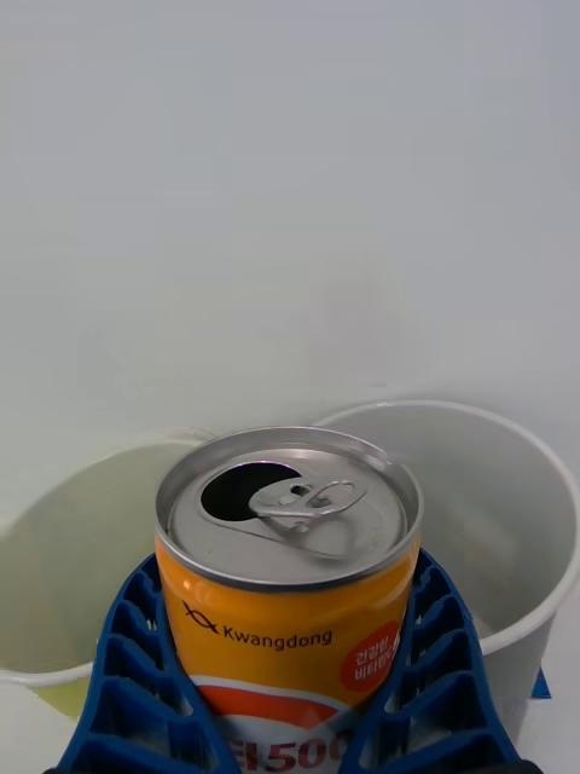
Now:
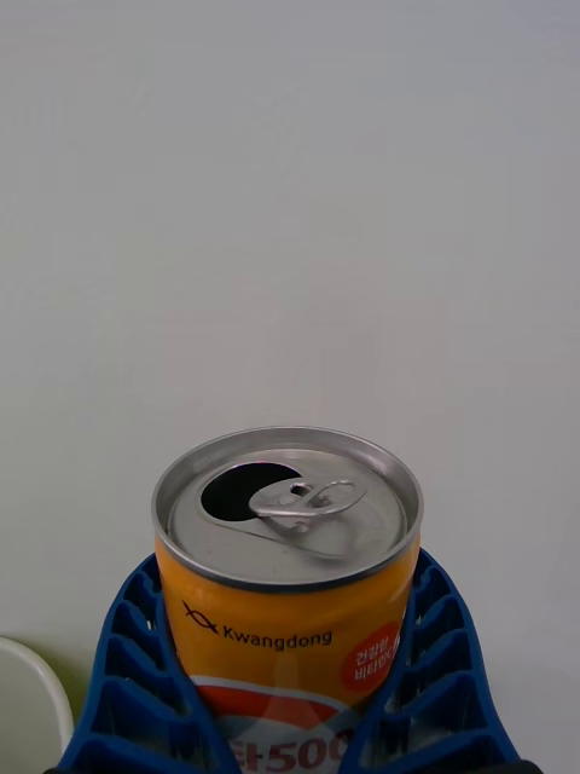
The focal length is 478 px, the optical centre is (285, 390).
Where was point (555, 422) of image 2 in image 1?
[512, 202]
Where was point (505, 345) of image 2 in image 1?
[468, 155]
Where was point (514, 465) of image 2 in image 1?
[490, 238]
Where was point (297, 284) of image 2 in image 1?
[330, 144]
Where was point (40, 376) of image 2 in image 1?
[179, 244]
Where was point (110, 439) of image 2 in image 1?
[229, 278]
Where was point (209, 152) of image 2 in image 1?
[263, 70]
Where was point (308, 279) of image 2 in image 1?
[336, 140]
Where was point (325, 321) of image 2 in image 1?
[351, 165]
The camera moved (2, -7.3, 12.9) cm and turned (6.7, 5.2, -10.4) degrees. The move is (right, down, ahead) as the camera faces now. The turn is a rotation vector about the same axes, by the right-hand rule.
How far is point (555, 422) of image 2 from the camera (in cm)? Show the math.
Same point in image 1: (512, 202)
Lens distortion: small
Corrected for the turn = (512, 202) rotated by (-6.7, -5.2, 10.4) degrees = (478, 306)
Parallax in y = 306 − 422 = -116 px
Pixels from centre = 306 − 390 = -84 px
Depth = (focal length × move down − pixels from centre × move ahead) ÷ parallax = (478 × (-7.3) − (-84) × 12.9) ÷ (-116) = (-3489.4 − (-1083.6)) ÷ (-116) = -2405.8 ÷ (-116) = 20.7 cm
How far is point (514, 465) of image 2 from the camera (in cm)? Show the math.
Same point in image 1: (490, 238)
Lens distortion: small
Corrected for the turn = (490, 238) rotated by (-6.7, -5.2, 10.4) degrees = (454, 334)
Parallax in y = 334 − 465 = -131 px
Pixels from centre = 334 − 390 = -56 px
Depth = (focal length × move down − pixels from centre × move ahead) ÷ parallax = (478 × (-7.3) − (-56) × 12.9) ÷ (-131) = (-3489.4 − (-722.4)) ÷ (-131) = -2767 ÷ (-131) = 21.1 cm
